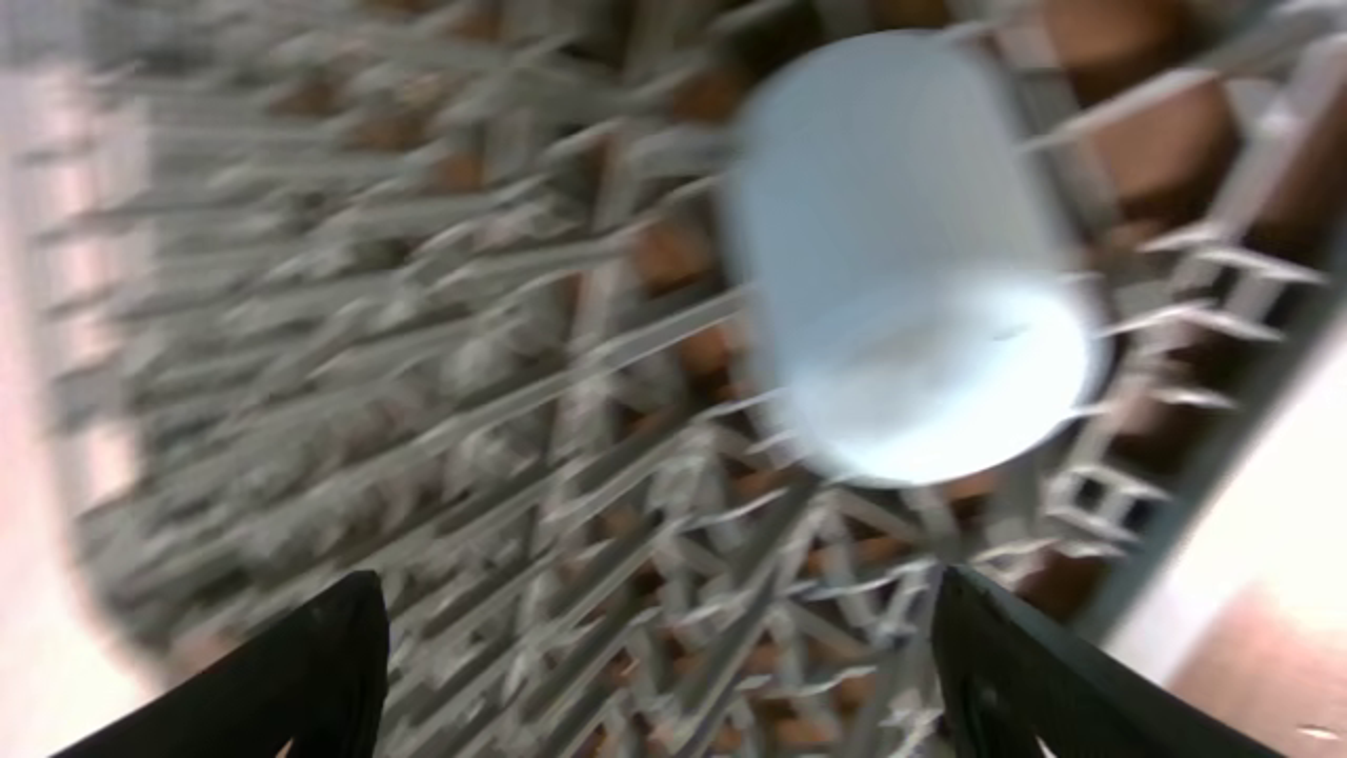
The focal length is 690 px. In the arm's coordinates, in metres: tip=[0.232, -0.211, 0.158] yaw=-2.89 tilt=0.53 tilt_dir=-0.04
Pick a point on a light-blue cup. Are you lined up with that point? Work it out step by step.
Light-blue cup: pixel (906, 251)
Spot straight below the gripper: (897, 374)
Offset right in the image ~ 0.016 m
Offset up in the image ~ 0.047 m
Image right, in the arm's axes = (cos(yaw), sin(yaw)) = (cos(-2.89), sin(-2.89)) = (-0.969, -0.249)
Image up, in the arm's axes = (-sin(yaw), cos(yaw)) = (0.249, -0.969)
Move = offset right * image right + offset up * image up = 0.016 * (-0.969, -0.249) + 0.047 * (0.249, -0.969) = (-0.004, -0.050) m
New position = tip + move = (0.232, -0.211) + (-0.004, -0.050) = (0.228, -0.261) m
Distance to move = sqrt((-0.004)**2 + (-0.050)**2) = 0.050 m
Lined up (within 0.02 m)? 0.050 >= 0.02, so no
